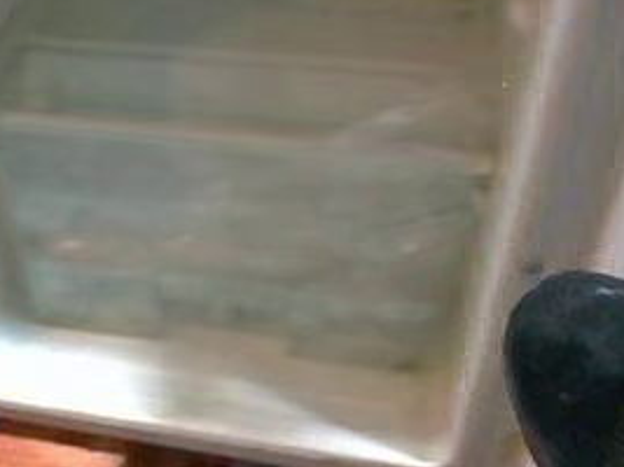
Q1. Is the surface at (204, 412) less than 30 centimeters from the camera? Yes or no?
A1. no

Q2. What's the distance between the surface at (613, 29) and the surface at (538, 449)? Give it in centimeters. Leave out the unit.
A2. 35.6

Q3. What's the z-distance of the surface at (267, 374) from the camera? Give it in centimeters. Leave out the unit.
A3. 75.8

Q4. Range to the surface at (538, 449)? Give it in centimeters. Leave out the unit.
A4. 10.1

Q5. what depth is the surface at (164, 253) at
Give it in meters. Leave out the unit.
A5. 0.730

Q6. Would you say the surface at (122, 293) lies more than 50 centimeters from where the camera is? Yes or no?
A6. yes

